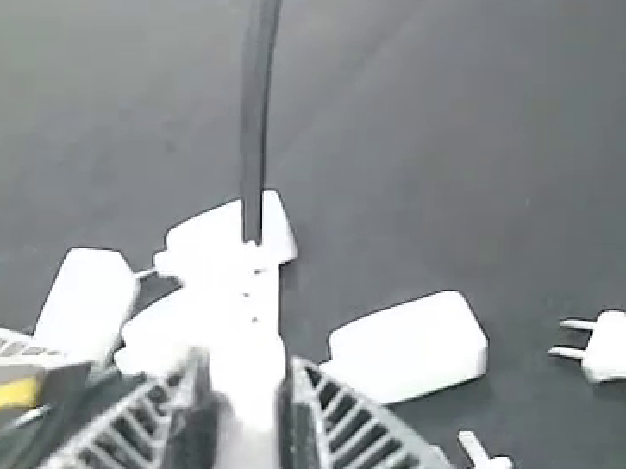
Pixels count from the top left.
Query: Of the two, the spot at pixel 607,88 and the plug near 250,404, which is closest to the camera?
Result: The plug near 250,404
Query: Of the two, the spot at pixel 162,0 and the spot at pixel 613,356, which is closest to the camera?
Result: The spot at pixel 613,356
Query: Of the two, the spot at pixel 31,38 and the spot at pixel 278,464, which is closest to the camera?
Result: The spot at pixel 278,464
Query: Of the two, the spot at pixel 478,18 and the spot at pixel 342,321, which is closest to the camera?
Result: The spot at pixel 342,321
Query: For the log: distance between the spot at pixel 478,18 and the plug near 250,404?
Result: 38.0 centimeters
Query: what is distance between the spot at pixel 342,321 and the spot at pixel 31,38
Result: 36.3 centimeters
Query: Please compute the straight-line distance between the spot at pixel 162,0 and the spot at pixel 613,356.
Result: 41.0 centimeters
